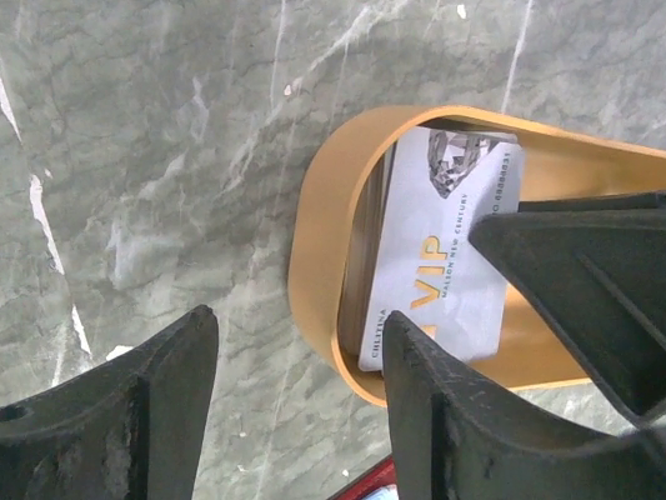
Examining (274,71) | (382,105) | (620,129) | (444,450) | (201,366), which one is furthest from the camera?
(620,129)

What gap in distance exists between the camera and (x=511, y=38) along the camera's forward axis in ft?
0.733

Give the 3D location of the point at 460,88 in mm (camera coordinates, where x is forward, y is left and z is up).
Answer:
(217, -51, 65)

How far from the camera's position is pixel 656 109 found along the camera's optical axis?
280mm

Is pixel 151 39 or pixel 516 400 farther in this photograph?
pixel 151 39

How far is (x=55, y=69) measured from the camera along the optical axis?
149 millimetres

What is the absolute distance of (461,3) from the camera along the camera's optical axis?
207 millimetres

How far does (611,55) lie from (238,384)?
0.224m

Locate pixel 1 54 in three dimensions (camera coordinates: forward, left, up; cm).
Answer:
(14.2, 8.9, 5.3)

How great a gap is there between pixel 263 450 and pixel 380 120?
0.136 m

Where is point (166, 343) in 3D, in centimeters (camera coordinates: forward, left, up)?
(11.1, 3.4, -1.9)

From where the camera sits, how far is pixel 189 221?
0.178m

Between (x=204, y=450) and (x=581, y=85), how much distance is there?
0.747ft

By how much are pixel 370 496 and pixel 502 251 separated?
0.425 feet

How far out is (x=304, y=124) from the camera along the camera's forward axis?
0.189 metres

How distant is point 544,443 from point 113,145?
145 millimetres

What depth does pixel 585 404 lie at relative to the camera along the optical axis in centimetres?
31.8

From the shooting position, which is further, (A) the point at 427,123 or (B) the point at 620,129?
(B) the point at 620,129

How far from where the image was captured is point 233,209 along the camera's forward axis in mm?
185

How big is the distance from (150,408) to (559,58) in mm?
227

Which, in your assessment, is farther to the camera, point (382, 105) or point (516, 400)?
point (382, 105)

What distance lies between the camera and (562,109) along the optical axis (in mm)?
247

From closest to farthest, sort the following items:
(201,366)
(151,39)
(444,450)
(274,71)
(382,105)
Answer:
(444,450)
(201,366)
(151,39)
(274,71)
(382,105)
